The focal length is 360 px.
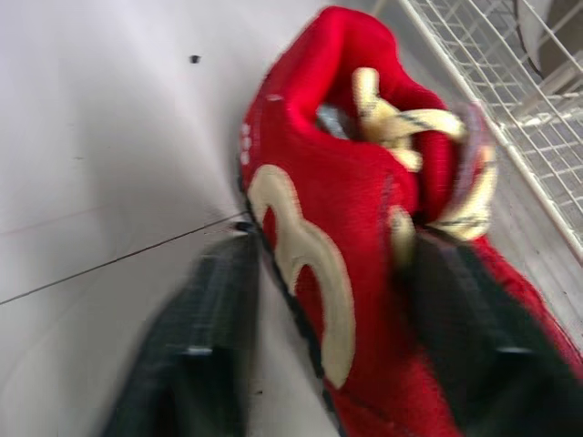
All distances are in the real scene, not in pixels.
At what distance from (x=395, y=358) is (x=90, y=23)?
159 millimetres

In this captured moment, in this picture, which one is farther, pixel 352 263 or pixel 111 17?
pixel 111 17

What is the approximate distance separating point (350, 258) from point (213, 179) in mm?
61

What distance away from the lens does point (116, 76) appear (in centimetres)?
13.3

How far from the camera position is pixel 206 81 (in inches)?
5.68

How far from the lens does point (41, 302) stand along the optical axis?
0.094m

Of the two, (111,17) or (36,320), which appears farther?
(111,17)

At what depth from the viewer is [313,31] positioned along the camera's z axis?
0.113m

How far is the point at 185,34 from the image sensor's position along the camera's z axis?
153 millimetres

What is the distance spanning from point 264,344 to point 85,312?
0.161ft

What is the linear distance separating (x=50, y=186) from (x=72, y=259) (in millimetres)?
25

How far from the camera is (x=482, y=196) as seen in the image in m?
0.092

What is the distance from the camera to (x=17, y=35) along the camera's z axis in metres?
0.127

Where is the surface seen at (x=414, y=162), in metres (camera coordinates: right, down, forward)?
(0.031, -0.013, 0.094)

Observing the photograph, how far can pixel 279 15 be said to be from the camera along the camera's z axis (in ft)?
0.587

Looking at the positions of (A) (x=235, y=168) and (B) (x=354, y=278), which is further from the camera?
(A) (x=235, y=168)

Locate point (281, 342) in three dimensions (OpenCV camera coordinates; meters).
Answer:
(-0.004, 0.036, 0.101)

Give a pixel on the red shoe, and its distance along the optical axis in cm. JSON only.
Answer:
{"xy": [347, 228], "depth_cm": 8.7}
